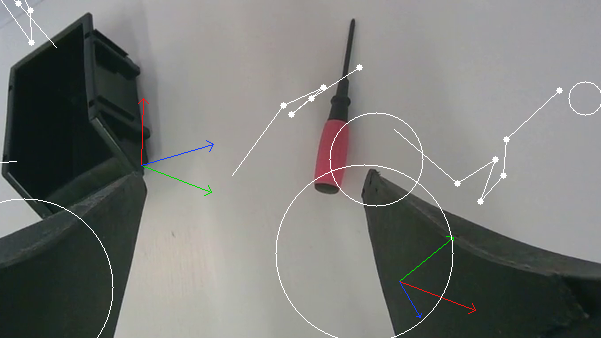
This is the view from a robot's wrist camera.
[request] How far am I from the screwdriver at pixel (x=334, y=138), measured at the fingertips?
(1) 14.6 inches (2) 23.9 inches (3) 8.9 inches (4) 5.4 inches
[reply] 4
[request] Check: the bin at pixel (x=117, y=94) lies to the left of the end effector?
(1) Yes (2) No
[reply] 1
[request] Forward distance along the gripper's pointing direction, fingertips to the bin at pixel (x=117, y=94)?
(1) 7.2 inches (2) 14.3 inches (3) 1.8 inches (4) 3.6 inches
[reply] 1
